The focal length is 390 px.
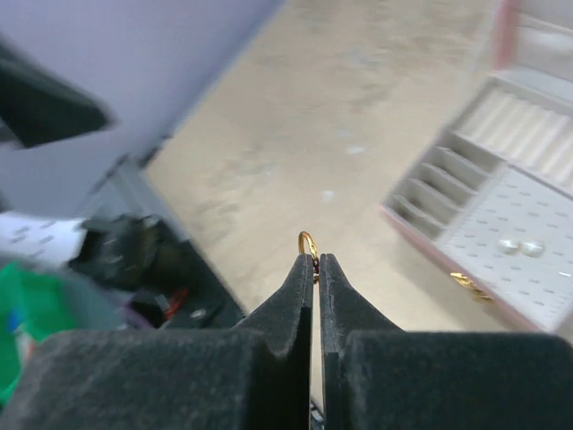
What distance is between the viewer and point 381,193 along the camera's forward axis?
46.0cm

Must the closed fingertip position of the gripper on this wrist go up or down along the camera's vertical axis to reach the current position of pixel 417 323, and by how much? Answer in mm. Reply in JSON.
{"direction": "down", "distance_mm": 94}

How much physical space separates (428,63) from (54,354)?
1.771 feet

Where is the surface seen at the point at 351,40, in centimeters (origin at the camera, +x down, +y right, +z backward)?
(-25.8, 9.7, -57.1)

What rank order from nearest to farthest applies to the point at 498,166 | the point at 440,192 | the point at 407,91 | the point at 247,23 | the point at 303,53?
the point at 498,166
the point at 440,192
the point at 407,91
the point at 303,53
the point at 247,23

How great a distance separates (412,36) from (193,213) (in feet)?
1.332

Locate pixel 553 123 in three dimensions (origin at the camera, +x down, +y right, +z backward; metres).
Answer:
(-0.081, 0.235, -0.321)

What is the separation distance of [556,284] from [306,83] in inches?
17.19

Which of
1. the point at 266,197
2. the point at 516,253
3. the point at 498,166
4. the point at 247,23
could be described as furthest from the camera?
the point at 247,23

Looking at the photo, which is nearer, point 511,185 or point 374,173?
point 511,185

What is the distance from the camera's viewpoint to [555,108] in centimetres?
32.0

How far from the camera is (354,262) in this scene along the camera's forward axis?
446 mm

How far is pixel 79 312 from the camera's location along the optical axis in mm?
654

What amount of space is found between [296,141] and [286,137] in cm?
2.1

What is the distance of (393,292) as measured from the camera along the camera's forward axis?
16.18 inches

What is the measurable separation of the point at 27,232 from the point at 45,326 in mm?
213

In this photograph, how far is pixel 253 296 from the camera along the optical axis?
50.2 centimetres

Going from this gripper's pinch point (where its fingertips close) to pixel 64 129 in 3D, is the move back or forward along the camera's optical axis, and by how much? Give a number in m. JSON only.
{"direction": "forward", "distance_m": 0.057}

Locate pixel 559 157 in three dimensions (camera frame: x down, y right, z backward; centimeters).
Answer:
(-4.9, 23.2, -31.0)

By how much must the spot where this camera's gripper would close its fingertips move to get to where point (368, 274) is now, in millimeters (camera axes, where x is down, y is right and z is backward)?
(50, 81, -284)

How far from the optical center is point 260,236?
53.1 centimetres

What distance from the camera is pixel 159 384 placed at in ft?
0.107

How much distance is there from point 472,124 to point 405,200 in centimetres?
9.6

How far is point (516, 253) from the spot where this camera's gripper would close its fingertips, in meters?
0.228

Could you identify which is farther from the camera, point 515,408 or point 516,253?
point 516,253

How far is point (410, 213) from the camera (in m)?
0.361

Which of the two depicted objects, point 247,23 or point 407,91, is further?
point 247,23
